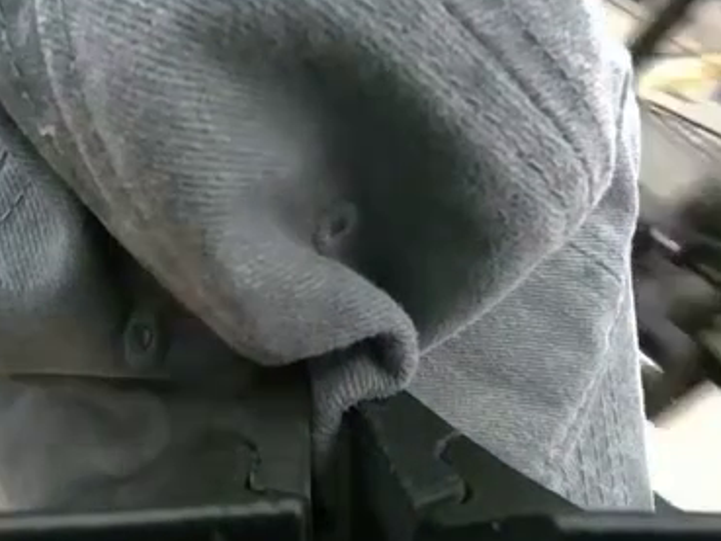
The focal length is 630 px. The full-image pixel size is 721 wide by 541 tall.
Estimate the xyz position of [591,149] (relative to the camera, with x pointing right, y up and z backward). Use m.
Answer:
(0.033, 0.018, -0.098)

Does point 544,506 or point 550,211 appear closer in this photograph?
point 544,506

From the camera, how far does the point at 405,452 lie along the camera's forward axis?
7.2 cm

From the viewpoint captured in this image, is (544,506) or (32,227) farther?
(32,227)

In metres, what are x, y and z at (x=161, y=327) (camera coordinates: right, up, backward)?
(-0.032, -0.009, -0.099)

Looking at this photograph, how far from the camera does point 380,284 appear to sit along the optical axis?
0.10 meters

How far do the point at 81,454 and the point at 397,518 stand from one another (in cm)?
6.6

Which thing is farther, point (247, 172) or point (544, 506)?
point (247, 172)

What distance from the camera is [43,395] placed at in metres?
0.11

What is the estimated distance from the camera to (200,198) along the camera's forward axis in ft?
0.27

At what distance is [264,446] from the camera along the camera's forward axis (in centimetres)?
7.0

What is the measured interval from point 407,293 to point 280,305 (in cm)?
2.3

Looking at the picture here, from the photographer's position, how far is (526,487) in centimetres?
6.7

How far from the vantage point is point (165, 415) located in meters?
0.10

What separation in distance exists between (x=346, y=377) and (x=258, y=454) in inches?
0.96

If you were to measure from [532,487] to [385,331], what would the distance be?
0.03m

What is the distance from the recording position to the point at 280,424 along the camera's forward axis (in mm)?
76

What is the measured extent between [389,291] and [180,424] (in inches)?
1.61

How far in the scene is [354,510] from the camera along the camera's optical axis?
8.6 centimetres

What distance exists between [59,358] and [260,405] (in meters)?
0.04

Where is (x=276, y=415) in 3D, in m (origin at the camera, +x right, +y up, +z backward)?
(-0.011, -0.018, -0.079)
